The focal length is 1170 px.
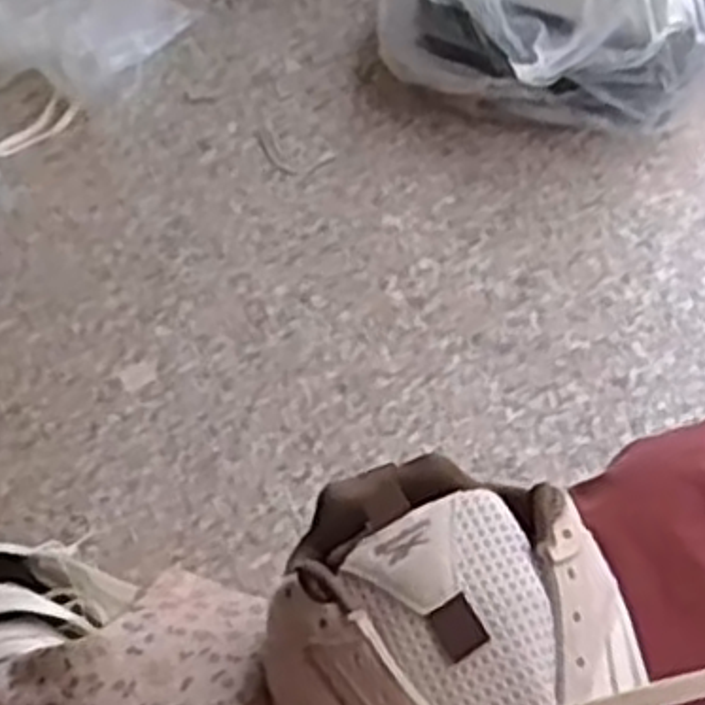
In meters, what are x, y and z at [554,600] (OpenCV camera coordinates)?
(0.070, 0.086, 0.392)

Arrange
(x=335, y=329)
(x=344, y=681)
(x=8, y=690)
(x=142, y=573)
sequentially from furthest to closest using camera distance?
(x=335, y=329)
(x=142, y=573)
(x=8, y=690)
(x=344, y=681)

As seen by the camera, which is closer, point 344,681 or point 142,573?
point 344,681

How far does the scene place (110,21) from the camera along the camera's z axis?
1301 mm

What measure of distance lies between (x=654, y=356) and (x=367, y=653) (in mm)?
676

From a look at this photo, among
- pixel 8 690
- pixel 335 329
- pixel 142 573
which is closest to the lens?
pixel 8 690

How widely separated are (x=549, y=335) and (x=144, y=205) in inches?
16.86

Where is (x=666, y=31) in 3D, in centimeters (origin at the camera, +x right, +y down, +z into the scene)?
(27.4, -27.6, 103.2)

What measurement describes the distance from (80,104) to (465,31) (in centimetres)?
41.7

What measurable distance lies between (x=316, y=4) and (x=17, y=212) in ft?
1.34

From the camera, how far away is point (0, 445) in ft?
3.43

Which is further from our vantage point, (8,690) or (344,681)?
(8,690)

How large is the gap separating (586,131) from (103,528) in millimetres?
599

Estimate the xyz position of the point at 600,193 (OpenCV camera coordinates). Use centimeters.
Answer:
(23.8, -15.0, 112.2)

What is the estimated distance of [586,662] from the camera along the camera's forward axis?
0.39m

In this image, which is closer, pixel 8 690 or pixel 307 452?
pixel 8 690

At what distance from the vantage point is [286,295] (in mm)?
1102

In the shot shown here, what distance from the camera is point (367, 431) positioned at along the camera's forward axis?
0.98 metres

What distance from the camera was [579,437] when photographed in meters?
0.95

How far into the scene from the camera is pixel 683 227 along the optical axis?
1.08 metres

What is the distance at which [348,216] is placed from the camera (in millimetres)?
1148

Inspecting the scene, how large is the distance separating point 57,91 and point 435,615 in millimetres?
1015

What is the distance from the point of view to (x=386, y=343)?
104.6 cm
